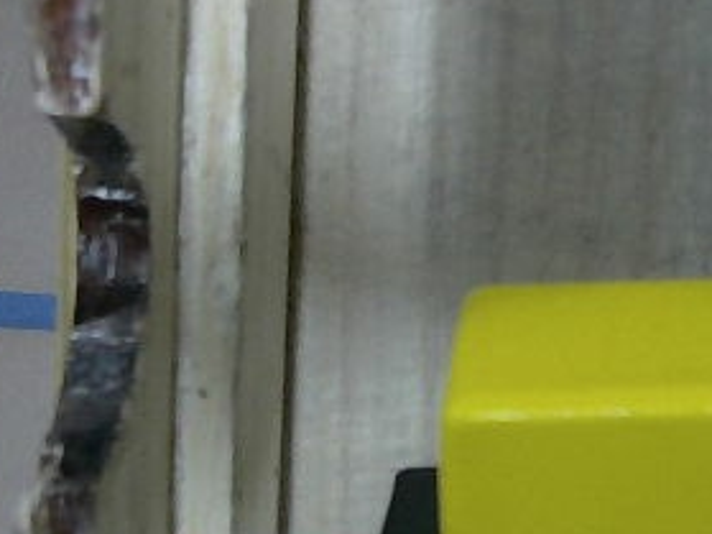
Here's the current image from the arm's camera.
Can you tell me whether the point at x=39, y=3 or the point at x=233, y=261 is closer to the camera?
the point at x=39, y=3
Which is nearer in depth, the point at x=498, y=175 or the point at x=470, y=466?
the point at x=470, y=466
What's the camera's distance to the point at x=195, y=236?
16.1 cm
